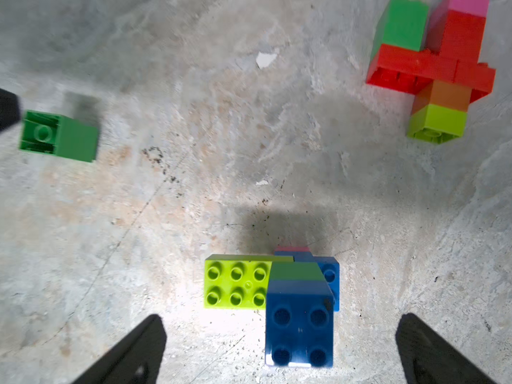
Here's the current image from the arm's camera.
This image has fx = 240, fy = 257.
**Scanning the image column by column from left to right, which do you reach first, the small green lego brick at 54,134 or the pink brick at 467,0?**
The small green lego brick.

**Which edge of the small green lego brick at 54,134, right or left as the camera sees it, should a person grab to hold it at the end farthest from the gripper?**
Left.

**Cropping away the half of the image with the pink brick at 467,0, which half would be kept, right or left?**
Left.

